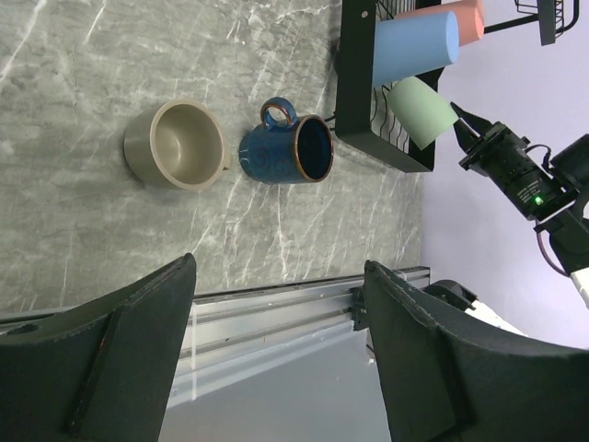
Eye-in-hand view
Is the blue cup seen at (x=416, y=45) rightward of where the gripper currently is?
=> Yes.
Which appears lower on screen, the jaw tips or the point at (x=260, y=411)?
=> The point at (x=260, y=411).
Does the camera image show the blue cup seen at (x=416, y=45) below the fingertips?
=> No.
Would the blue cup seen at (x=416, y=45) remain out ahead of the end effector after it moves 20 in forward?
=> No.
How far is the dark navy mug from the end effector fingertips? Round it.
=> About 8 in.
